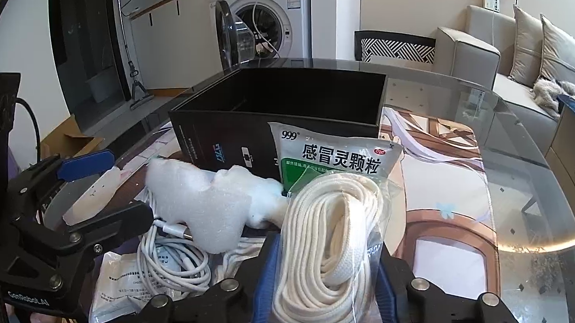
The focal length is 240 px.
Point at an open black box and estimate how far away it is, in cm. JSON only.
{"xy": [281, 103], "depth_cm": 27.3}
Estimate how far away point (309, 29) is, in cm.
104.5
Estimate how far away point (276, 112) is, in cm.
28.2
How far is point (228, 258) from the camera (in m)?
0.13
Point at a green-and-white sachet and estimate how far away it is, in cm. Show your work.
Location: (336, 158)
Endpoints: (278, 155), (390, 172)
Size in the image = sqrt((390 - 278)^2 + (172 - 155)^2) = 113 px
Physical size: about 7.4 cm
Distance = focal length * physical size / size in the image = 240 * 7.4 / 113 = 15.7 cm
